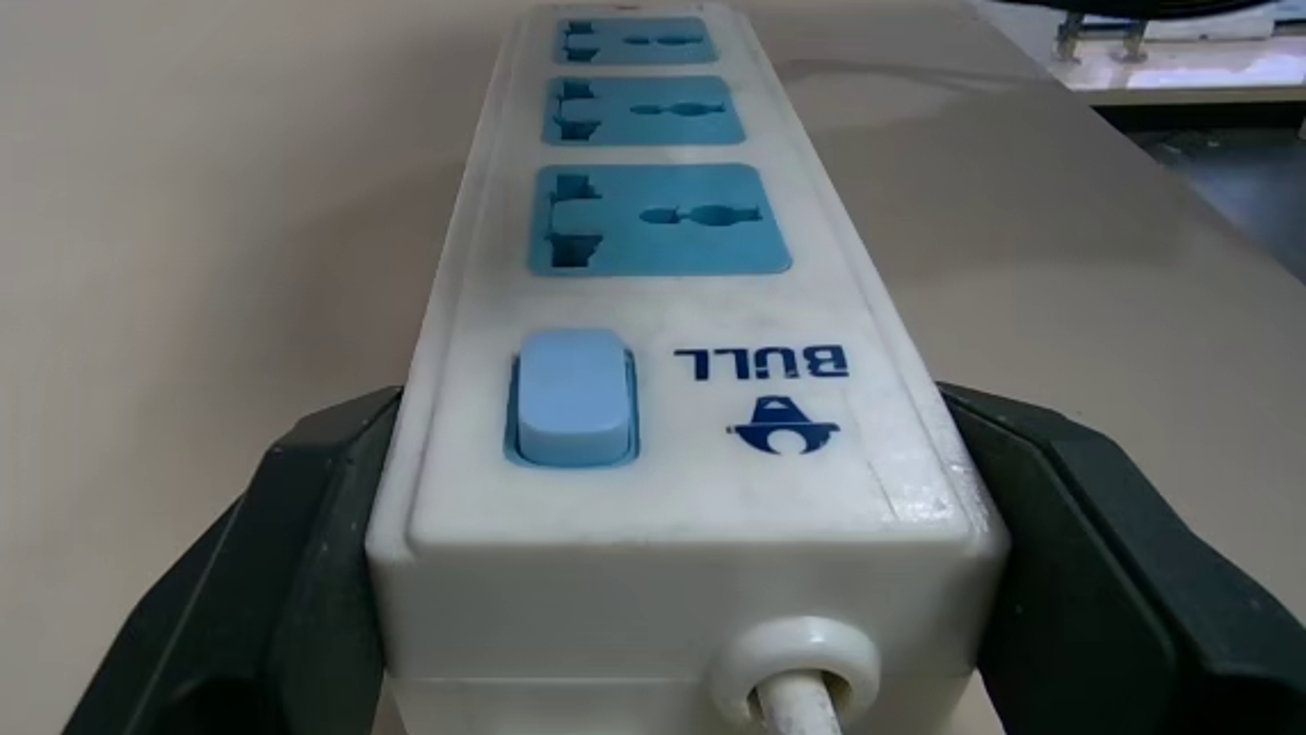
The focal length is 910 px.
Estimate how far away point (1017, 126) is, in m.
0.23
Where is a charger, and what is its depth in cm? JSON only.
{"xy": [683, 519], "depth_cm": 8.2}
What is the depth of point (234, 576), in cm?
6.7
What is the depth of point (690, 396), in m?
0.10
